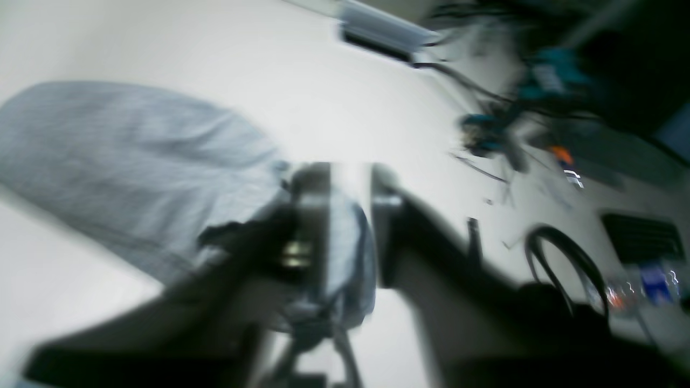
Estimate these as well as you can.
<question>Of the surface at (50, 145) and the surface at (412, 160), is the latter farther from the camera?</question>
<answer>Yes</answer>
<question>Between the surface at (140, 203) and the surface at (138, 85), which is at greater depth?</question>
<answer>surface at (138, 85)</answer>
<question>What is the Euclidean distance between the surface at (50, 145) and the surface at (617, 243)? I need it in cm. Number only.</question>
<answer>101.2</answer>
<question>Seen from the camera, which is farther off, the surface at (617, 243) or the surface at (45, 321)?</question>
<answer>surface at (617, 243)</answer>
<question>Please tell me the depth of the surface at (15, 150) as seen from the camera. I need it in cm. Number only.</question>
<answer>27.9</answer>
